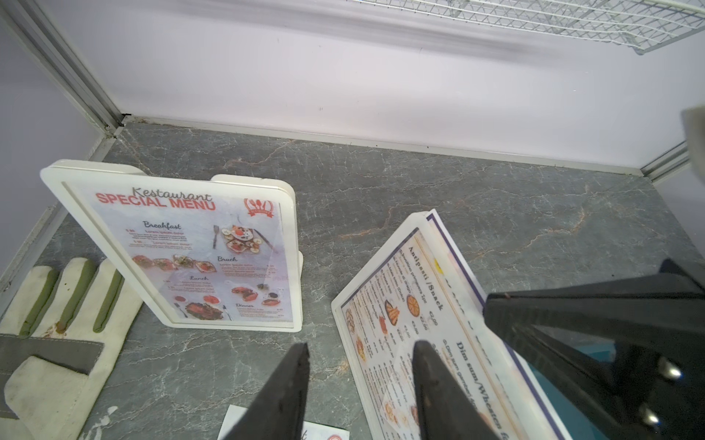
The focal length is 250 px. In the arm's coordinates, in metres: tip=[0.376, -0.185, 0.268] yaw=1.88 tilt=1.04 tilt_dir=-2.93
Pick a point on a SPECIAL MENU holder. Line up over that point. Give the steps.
SPECIAL MENU holder: pixel (199, 242)
Going straight down, the gripper lands at: (325, 376)
Gap right in the image ≈ -0.119 m
Gap up in the image ≈ 0.088 m
Image right, in the arm's axes = (cos(yaw), sin(yaw)) = (cos(1.88), sin(1.88)) = (-0.304, 0.953)
Image up, in the arm's axes = (-sin(yaw), cos(yaw)) = (-0.953, -0.304)
Move = gap right × image right + gap up × image up = -0.119 × (-0.304, 0.953) + 0.088 × (-0.953, -0.304) = (-0.048, -0.140) m
New position = tip + move = (0.376, -0.185) + (-0.048, -0.140) = (0.328, -0.325) m
Length of the move = √((-0.048)² + (-0.140)²) = 0.148 m
Lined up before moving (within 0.02 m)? 0.148 ≥ 0.02, so no
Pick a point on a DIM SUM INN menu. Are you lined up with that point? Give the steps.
DIM SUM INN menu: pixel (415, 295)
Going straight down, the gripper lands at: (325, 376)
Gap right in the image ≈ 0.060 m
Gap up in the image ≈ 0.046 m
Image right, in the arm's axes = (cos(yaw), sin(yaw)) = (cos(1.88), sin(1.88)) = (-0.304, 0.953)
Image up, in the arm's axes = (-sin(yaw), cos(yaw)) = (-0.953, -0.304)
Move = gap right × image right + gap up × image up = 0.060 × (-0.304, 0.953) + 0.046 × (-0.953, -0.304) = (-0.062, 0.043) m
New position = tip + move = (0.376, -0.185) + (-0.062, 0.043) = (0.314, -0.142) m
Length of the move = √((-0.062)² + 0.043²) = 0.075 m
Lined up (within 0.02 m)? 0.075 ≥ 0.02, so no
